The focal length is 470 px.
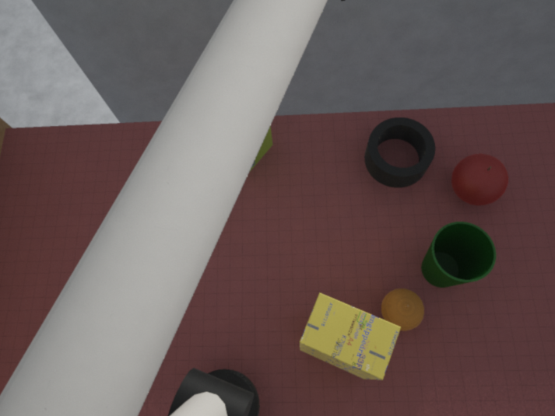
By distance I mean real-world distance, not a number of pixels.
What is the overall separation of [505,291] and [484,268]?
4.54 inches

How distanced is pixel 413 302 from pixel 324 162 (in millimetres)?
277

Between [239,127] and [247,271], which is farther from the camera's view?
[247,271]

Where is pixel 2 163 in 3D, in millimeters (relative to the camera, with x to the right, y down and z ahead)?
(-498, -80, 846)

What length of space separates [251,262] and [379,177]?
252 millimetres

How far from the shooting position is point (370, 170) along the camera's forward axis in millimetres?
792

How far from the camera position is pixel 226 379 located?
0.67 metres

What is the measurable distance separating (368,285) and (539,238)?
279 mm

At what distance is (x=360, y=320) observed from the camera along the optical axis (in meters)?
0.55

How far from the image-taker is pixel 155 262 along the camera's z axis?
0.718 ft

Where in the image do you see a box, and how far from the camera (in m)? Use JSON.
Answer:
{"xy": [349, 338], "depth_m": 0.546}

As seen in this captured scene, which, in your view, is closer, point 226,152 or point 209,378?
point 226,152

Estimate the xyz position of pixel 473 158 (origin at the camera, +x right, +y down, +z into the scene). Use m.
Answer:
(0.300, -0.076, 0.733)

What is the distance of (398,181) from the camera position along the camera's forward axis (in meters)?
0.77

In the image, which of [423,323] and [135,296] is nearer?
[135,296]

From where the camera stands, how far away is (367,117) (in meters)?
0.84

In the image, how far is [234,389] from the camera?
22.62 inches

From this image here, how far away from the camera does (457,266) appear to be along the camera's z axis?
741 mm

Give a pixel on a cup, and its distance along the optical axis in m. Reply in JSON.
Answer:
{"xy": [458, 255], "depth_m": 0.728}
